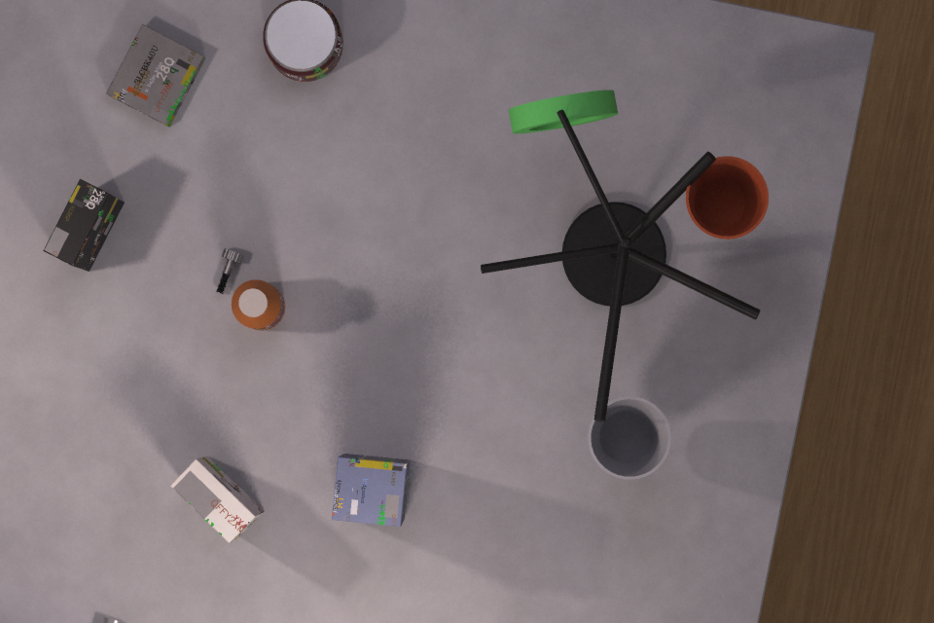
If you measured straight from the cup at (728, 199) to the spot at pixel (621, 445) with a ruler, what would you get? approx 0.29 m
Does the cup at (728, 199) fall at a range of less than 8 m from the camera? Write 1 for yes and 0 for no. 1
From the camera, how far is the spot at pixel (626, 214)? Maybe 3.71 m.
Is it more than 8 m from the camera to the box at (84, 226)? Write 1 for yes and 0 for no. 0
